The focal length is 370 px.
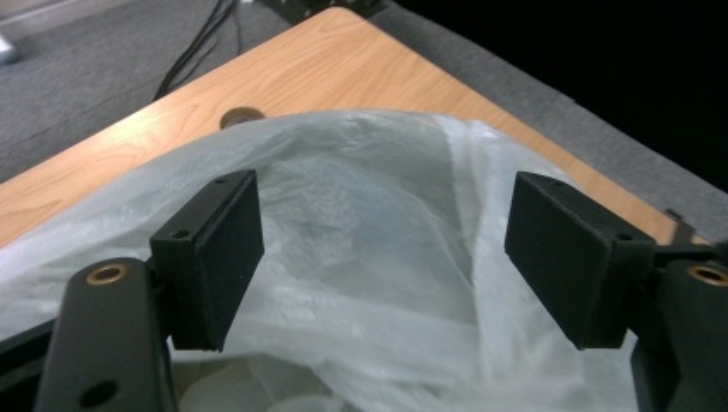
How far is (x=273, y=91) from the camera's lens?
0.425 meters

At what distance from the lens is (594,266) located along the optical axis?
74 mm

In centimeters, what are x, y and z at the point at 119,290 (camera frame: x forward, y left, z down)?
(6.6, 4.3, 1.5)

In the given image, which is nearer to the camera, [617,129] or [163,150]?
[163,150]

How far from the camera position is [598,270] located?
0.073m

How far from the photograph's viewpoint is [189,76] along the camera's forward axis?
1.254 m

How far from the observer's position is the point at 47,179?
32.9cm

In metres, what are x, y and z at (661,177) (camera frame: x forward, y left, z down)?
(1.334, -1.076, -0.103)

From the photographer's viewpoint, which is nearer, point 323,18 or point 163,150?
point 163,150

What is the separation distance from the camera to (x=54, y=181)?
32.9 cm

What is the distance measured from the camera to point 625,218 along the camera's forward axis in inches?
16.24

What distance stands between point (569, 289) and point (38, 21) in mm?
1761

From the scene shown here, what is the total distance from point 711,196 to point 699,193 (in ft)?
0.140

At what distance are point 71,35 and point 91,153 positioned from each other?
128.4 centimetres

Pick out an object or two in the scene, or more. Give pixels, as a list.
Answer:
- loose bag (361,187)

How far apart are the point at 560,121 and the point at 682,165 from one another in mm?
451

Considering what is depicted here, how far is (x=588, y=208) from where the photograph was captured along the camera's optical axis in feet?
0.277
